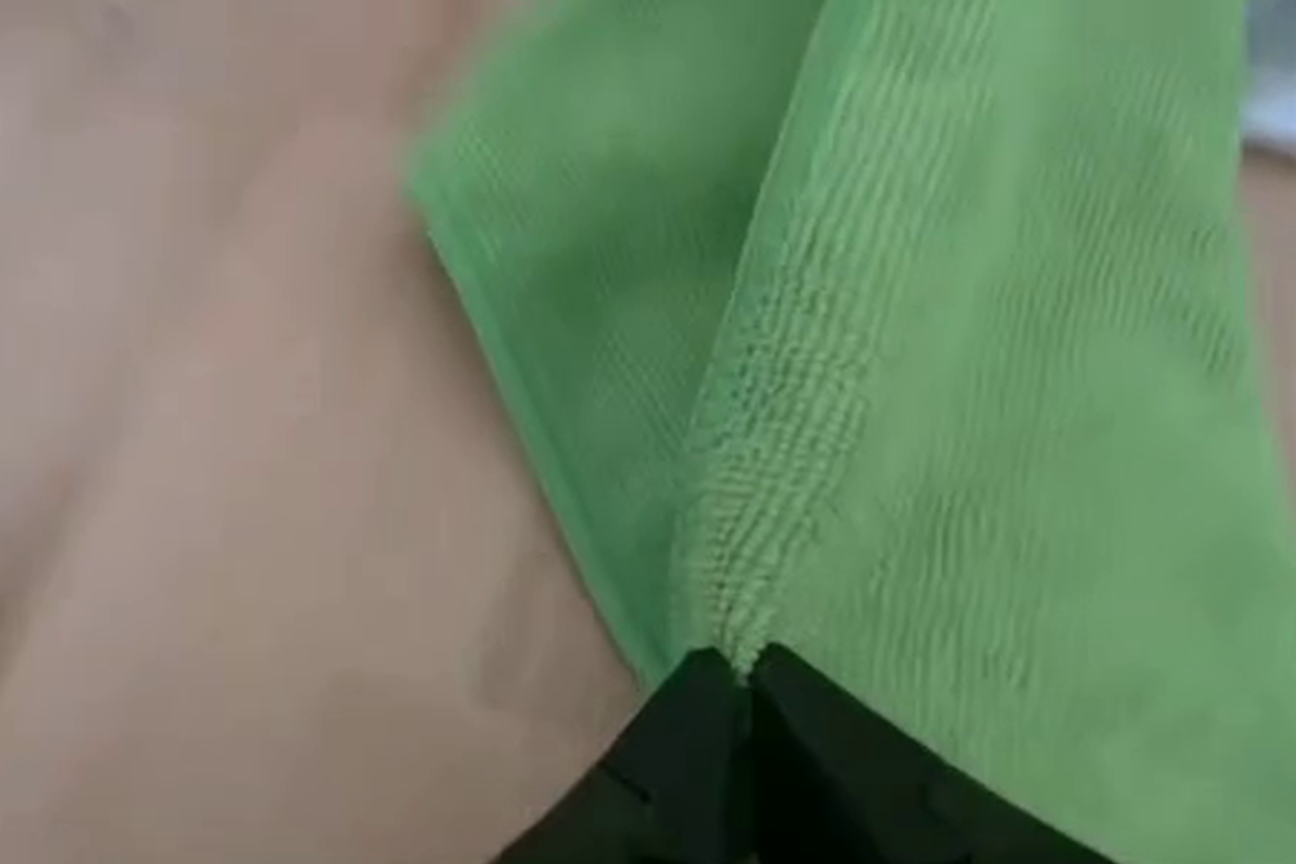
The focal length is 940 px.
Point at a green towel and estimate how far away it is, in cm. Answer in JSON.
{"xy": [833, 228], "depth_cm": 13.8}
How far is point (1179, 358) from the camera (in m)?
0.158
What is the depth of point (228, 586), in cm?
13.9
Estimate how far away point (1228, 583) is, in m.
0.145
